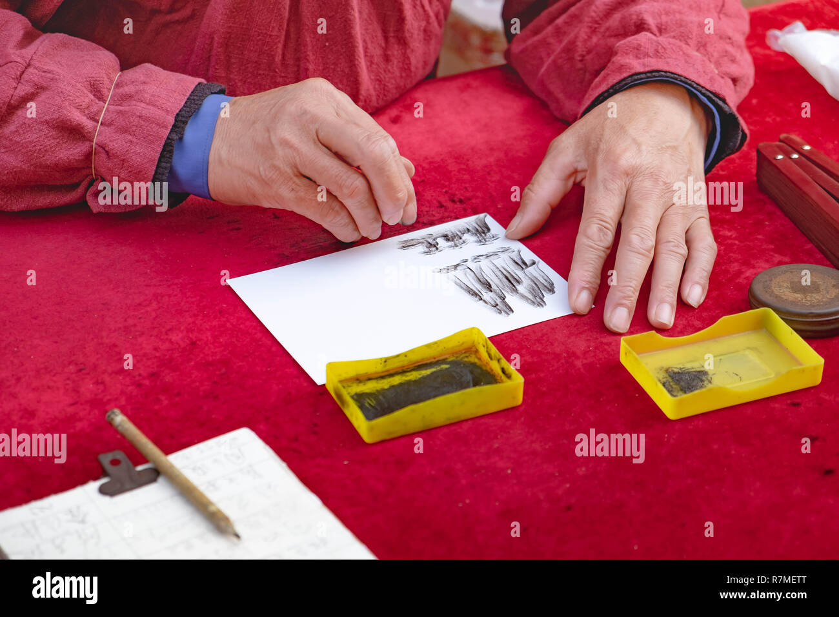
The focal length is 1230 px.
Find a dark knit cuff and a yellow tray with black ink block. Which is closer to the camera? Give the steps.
Dark knit cuff: at (722, 108), depth: about 87.9 cm
Yellow tray with black ink block: at (721, 363), depth: about 70.2 cm
Depths: 70.2 < 87.9
Answer: yellow tray with black ink block
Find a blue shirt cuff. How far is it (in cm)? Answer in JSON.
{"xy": [708, 102], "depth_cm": 87.8}
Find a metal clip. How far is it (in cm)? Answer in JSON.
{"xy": [123, 474], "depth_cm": 62.7}
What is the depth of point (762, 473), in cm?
63.9
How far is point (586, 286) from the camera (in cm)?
76.5
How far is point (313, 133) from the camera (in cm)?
78.4
